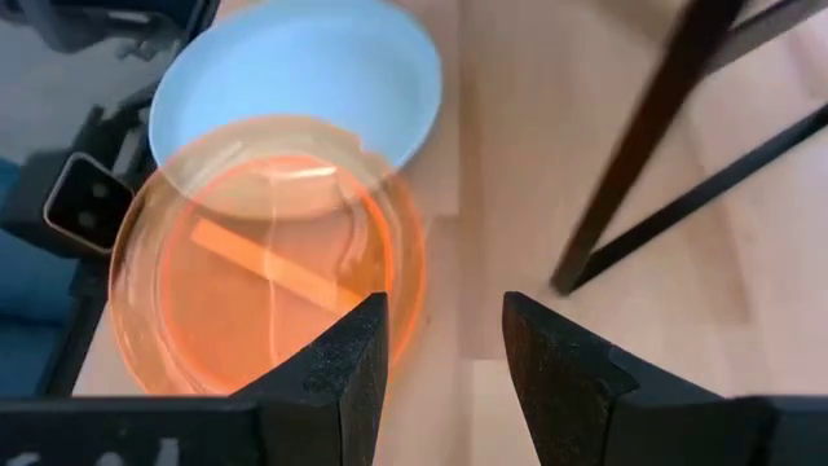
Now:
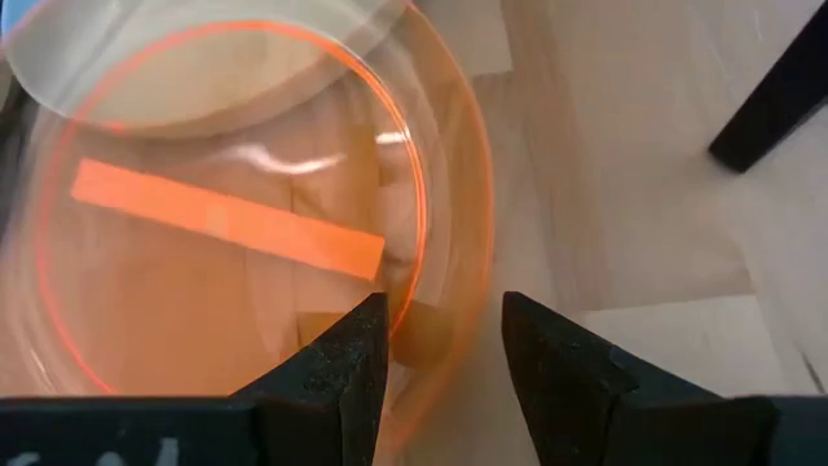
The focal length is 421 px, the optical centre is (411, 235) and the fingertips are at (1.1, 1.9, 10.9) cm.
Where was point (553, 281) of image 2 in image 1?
[458, 338]
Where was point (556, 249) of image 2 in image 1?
[463, 321]
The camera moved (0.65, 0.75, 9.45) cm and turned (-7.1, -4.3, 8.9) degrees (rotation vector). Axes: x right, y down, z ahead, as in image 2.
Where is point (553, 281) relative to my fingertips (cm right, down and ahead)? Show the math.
Same point in image 1: (458, 338)
Lens distortion: small
With the camera's turn undone = (458, 338) rotated by (7.1, 4.3, -8.9) degrees = (500, 274)
Shift in x = 500 - 553 = -53 px
Pixels from centre = 500 - 411 = 89 px
Depth = (focal length · move right - pixels from centre · move ahead) / shift = (421 · 0.65 - 89 · 9.45) / (-53) = (273.65 - 841.05) / (-53) = -567.4 / (-53) = 10.7 cm
Right of the camera = (x - centre x) · depth / focal length = (553 - 411) · 10.7 / 421 = 3.6 cm
Down from the camera = (y - centre y) · depth / focal length = (281 - 235) · 10.7 / 421 = 1.2 cm
Offset = (right, down, depth) - fingertips = (3.6, 1.2, 10.7) - (1.1, 1.9, 10.9) = (2.5, -0.7, -0.2) cm
If I closed now, would that point be between the fingertips? maybe
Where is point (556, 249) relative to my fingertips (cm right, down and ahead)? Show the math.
Same point in image 1: (463, 321)
Lens distortion: small
With the camera's turn undone = (463, 321) rotated by (7.1, 4.3, -8.9) degrees = (503, 257)
Shift in x = 503 - 556 = -53 px
Pixels from centre = 503 - 411 = 92 px
Depth = (focal length · move right - pixels from centre · move ahead) / shift = (421 · 0.65 - 92 · 9.45) / (-53) = (273.65 - 869.4) / (-53) = -595.75 / (-53) = 11.2 cm
Right of the camera = (x - centre x) · depth / focal length = (556 - 411) · 11.2 / 421 = 3.9 cm
Down from the camera = (y - centre y) · depth / focal length = (249 - 235) · 11.2 / 421 = 0.4 cm
Offset = (right, down, depth) - fingertips = (3.9, 0.4, 11.2) - (1.1, 1.9, 10.9) = (2.8, -1.5, 0.3) cm
If I closed now, would that point be between the fingertips? maybe
